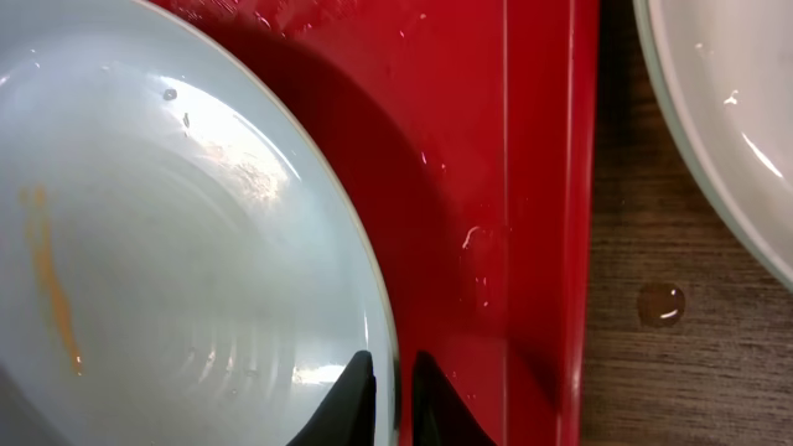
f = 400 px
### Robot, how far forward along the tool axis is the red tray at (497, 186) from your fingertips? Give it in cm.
2.0 centimeters

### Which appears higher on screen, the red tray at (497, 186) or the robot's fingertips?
The red tray at (497, 186)

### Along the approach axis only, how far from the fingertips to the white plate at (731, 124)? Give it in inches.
0.3 inches

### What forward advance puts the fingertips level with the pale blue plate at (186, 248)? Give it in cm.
2.9 centimeters

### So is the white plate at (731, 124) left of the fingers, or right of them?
Right

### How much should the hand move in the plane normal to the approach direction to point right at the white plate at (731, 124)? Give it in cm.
6.7 centimeters to the right and 5.6 centimeters up

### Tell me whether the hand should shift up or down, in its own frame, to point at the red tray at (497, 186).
Up

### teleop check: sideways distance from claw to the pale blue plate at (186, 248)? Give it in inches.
2.3 inches to the left

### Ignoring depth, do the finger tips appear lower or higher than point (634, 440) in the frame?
Higher

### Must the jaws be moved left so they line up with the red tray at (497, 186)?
Nope

